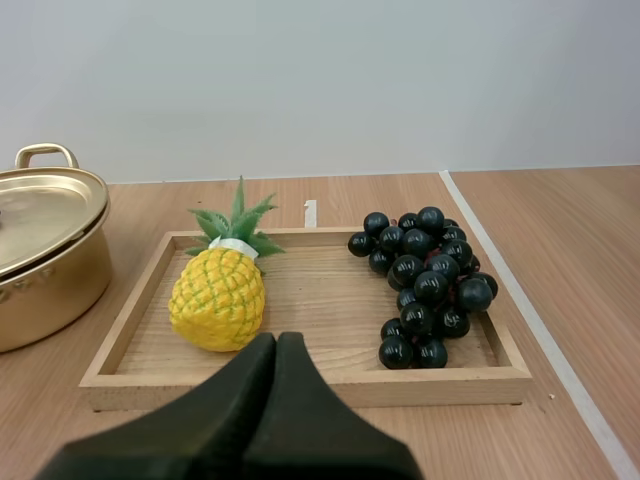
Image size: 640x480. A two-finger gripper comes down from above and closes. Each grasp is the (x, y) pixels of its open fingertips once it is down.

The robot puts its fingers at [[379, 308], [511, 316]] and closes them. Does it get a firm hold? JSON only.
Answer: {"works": true}

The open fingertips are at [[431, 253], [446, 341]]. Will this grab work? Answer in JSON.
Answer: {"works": false, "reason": "too_narrow"}

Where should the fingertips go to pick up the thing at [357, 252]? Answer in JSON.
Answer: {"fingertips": [[374, 284], [509, 305]]}

